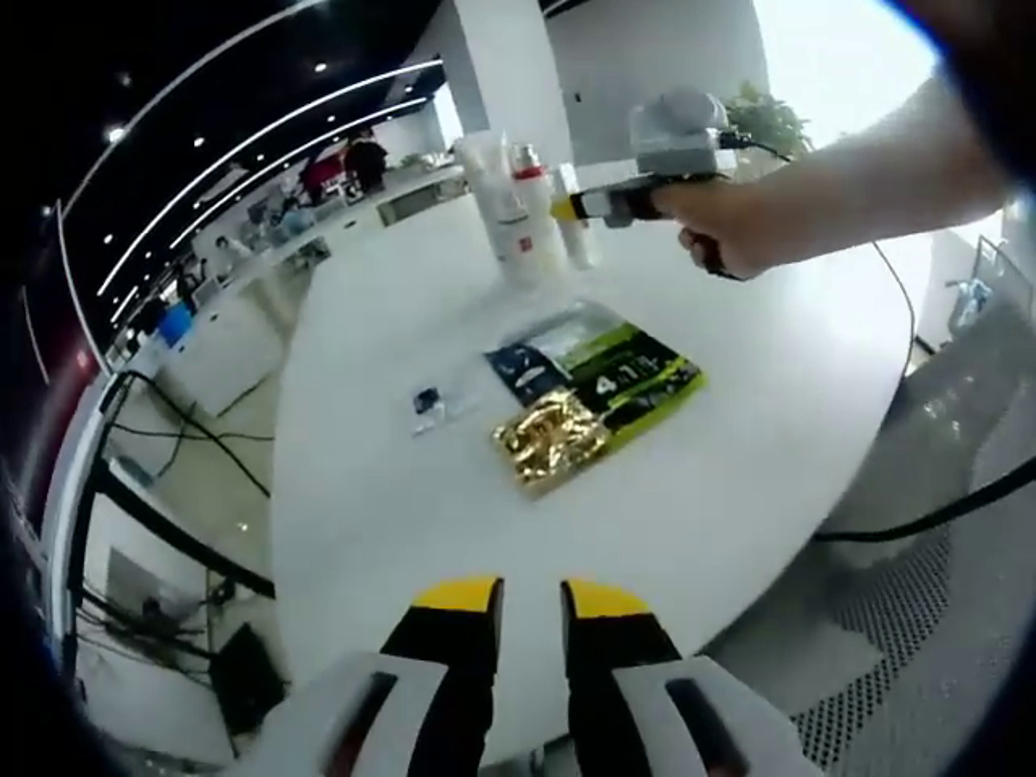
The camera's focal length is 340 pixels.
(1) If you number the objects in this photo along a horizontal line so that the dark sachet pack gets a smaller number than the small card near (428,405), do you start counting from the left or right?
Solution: Right.
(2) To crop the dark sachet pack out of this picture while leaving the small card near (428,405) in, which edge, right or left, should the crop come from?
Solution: Right.
